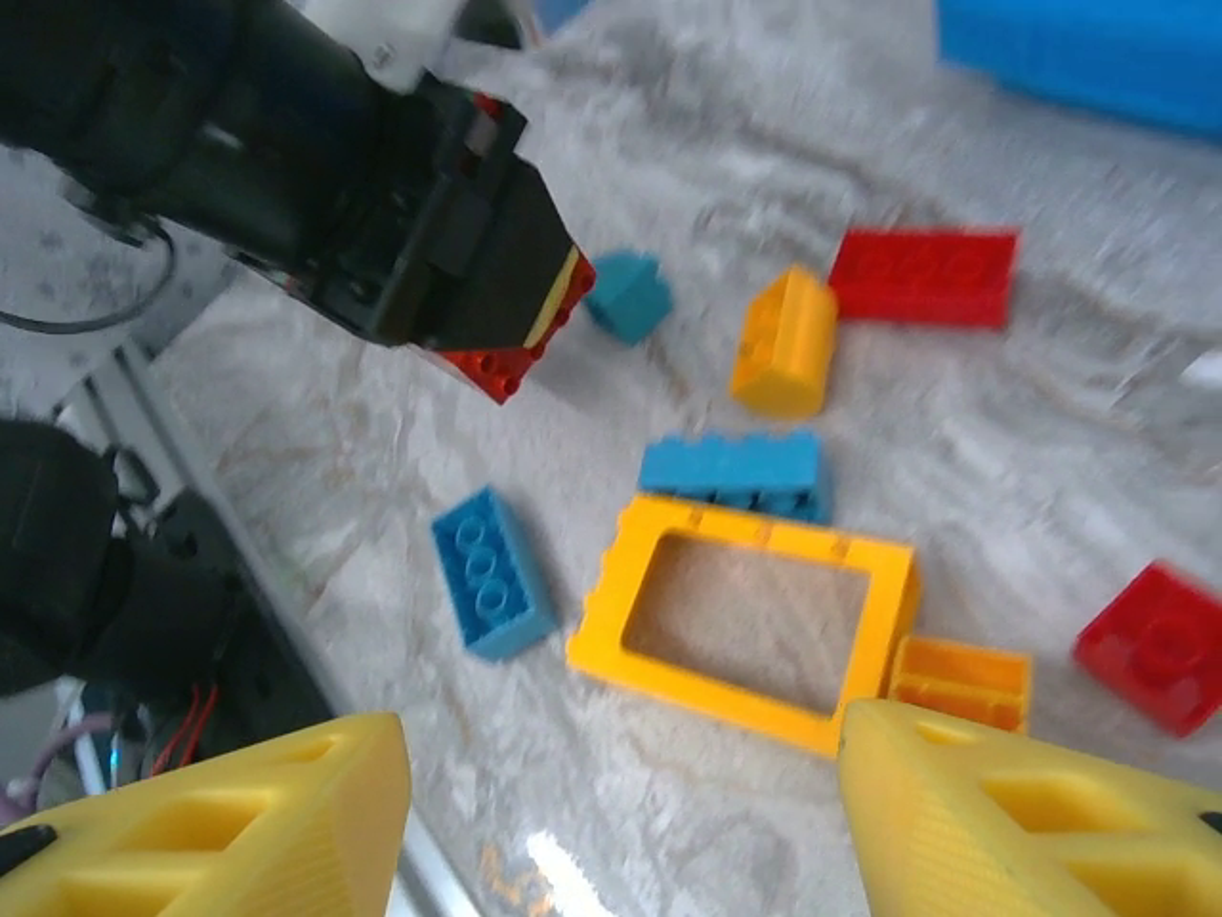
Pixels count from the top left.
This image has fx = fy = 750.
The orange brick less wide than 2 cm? No
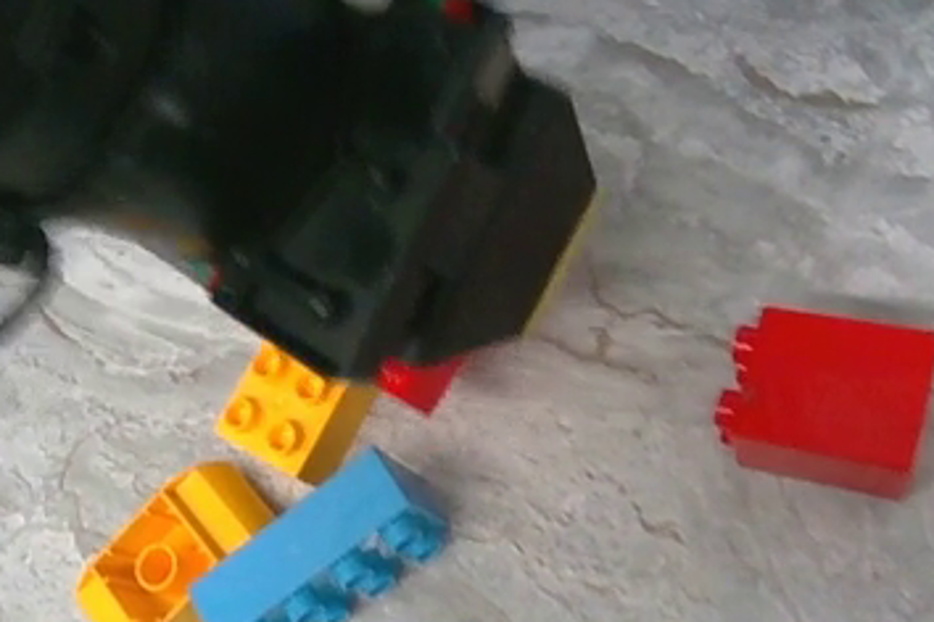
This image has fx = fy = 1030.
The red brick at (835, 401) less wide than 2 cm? No
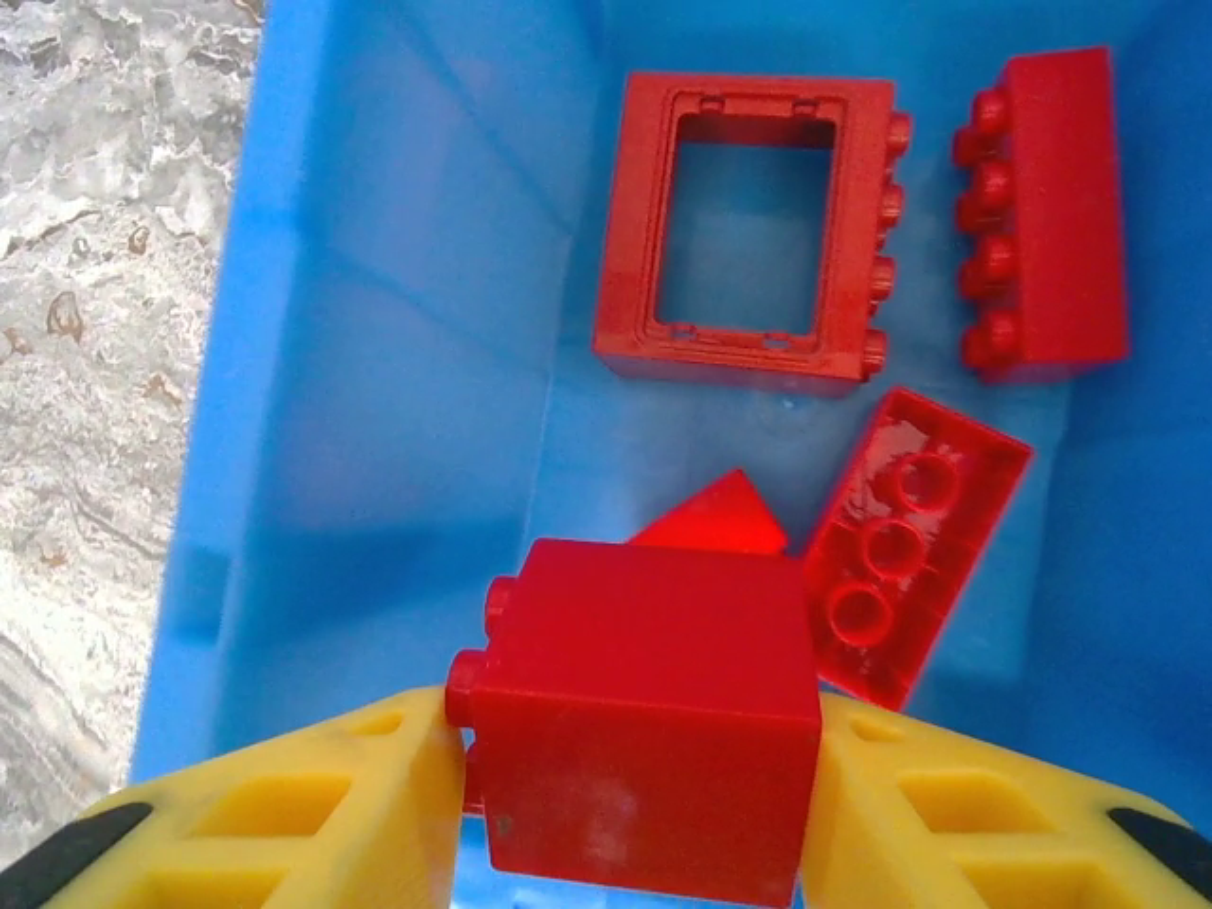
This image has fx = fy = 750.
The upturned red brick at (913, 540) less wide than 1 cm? No
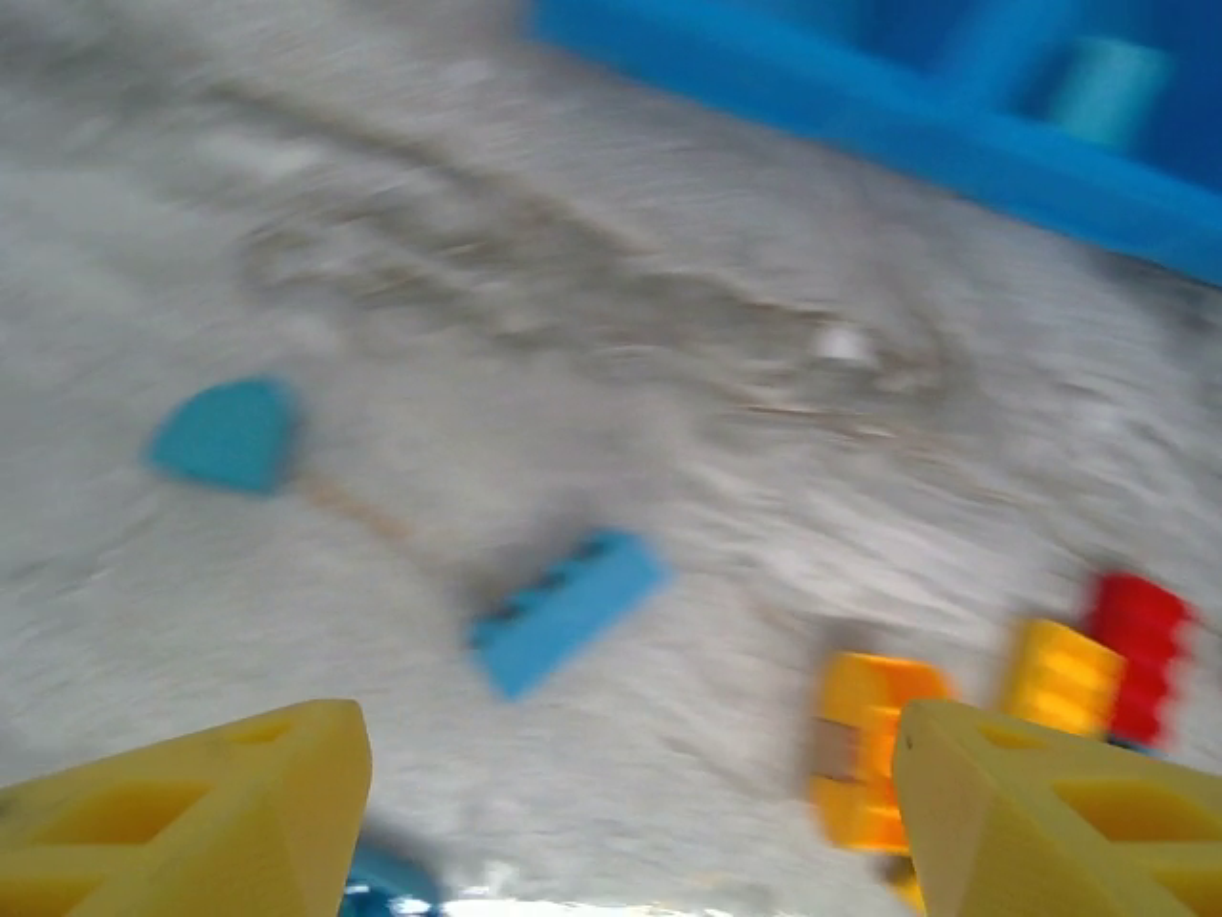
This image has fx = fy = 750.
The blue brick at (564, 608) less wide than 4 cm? Yes
